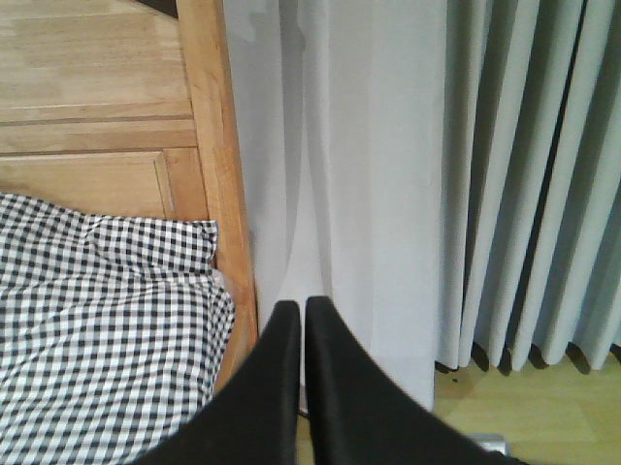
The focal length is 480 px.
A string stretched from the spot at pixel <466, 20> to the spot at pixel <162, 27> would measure 56.7 centimeters.
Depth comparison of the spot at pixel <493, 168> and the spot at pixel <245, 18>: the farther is the spot at pixel <493, 168>.
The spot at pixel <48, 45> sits 80.0 centimeters from the camera.
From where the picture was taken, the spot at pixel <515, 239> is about 114.3 centimeters away.
